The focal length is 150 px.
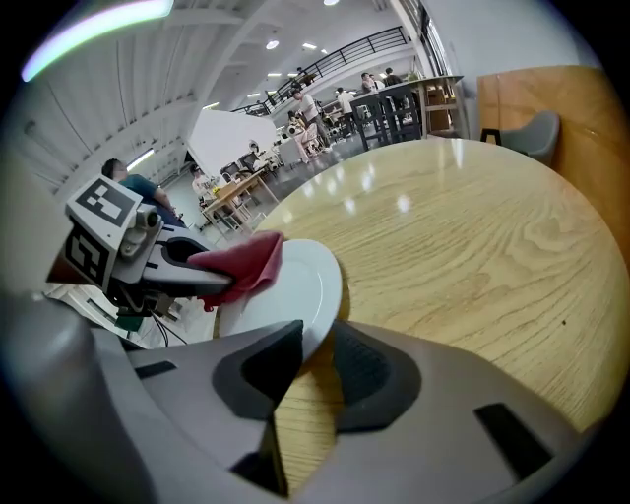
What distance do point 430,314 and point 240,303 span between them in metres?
0.20

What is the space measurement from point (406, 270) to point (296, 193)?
32.0 cm

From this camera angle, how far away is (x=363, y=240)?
6.26 inches

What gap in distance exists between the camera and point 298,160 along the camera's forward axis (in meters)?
3.31

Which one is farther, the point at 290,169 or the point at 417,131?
the point at 290,169

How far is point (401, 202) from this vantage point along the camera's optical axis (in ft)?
0.56

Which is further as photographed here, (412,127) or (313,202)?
(412,127)

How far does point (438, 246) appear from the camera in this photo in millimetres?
112

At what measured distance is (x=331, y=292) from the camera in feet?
0.41

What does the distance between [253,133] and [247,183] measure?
431.3 cm

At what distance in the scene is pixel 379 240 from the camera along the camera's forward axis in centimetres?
14.9

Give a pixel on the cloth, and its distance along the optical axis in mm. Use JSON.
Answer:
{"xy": [246, 268], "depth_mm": 179}

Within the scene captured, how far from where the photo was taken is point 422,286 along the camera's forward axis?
0.10 meters

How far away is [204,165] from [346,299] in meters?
5.21

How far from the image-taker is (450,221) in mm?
119

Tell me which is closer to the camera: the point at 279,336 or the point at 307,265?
the point at 279,336

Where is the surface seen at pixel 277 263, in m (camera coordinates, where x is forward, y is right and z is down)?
(0.190, -0.051, 0.023)

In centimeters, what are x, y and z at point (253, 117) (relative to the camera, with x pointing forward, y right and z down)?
(409.4, -225.6, -465.2)
